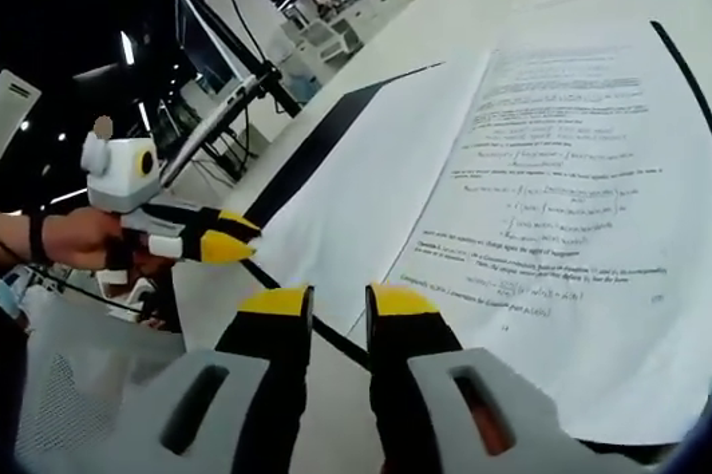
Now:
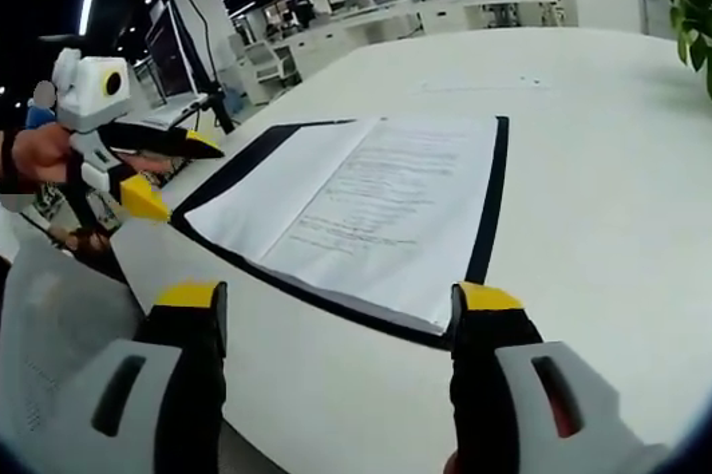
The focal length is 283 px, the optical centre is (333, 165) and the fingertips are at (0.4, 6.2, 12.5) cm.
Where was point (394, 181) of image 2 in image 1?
[568, 136]
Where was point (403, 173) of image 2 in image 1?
[576, 119]
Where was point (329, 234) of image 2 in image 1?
[486, 270]
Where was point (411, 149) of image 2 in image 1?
[566, 78]
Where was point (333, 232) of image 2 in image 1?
[492, 263]
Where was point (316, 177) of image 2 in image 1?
[430, 149]
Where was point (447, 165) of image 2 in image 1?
[634, 96]
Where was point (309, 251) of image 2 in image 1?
[456, 308]
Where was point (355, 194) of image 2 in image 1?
[510, 174]
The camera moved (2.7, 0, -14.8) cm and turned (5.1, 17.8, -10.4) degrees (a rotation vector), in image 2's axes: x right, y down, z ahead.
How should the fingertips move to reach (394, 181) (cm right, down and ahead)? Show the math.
In image 1: (568, 136)
Lens distortion: too large to triangulate
Estimated depth ≈ 30.3 cm
Right of the camera = (x − centre x) × depth / focal length = (394 − 333) × 30.3 / 283 = 6.5 cm
Down from the camera = (y − centre y) × depth / focal length = (181 − 165) × 30.3 / 283 = 1.7 cm
From the fingertips = (right, down, depth) − fingertips = (6.5, 1.7, 30.3) − (0.4, 6.2, 12.5) = (6.1, -4.5, 17.8) cm
Between the fingers? no
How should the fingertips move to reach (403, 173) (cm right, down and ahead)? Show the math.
In image 1: (576, 119)
Lens distortion: too large to triangulate
Estimated depth ≈ 31.0 cm
Right of the camera = (x − centre x) × depth / focal length = (403 − 333) × 31.0 / 283 = 7.7 cm
Down from the camera = (y − centre y) × depth / focal length = (173 − 165) × 31.0 / 283 = 0.9 cm
From the fingertips = (right, down, depth) − fingertips = (7.7, 0.9, 31.0) − (0.4, 6.2, 12.5) = (7.3, -5.3, 18.5) cm
Between the fingers? no
